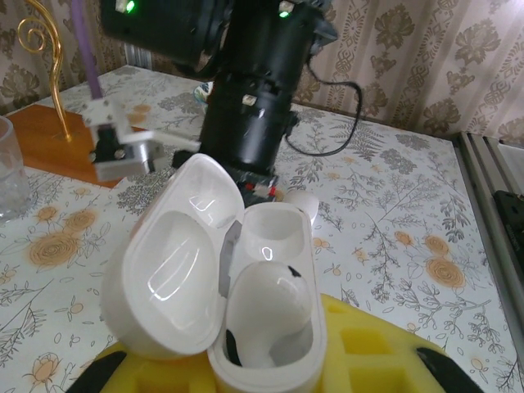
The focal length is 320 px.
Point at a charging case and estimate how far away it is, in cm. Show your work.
Position in the image: (169, 276)
Opposite edges: (131, 231), (326, 344)
Size in the image = sqrt((326 - 131)^2 + (344 - 231)^2) = 225 px
Actual size: about 4.1 cm
Distance from the camera = focal length * actual size / size in the image = 320 * 4.1 / 225 = 5.8 cm
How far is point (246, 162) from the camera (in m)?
0.206
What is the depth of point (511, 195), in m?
0.452
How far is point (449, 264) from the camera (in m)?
0.349
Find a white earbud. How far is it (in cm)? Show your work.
Position in the image: (270, 304)
Opposite edges: (226, 314), (310, 314)
Size in the image = 310 - 226 = 84 px
Actual size: about 1.5 cm
Distance from the camera = focal length * actual size / size in the image = 320 * 1.5 / 84 = 5.7 cm
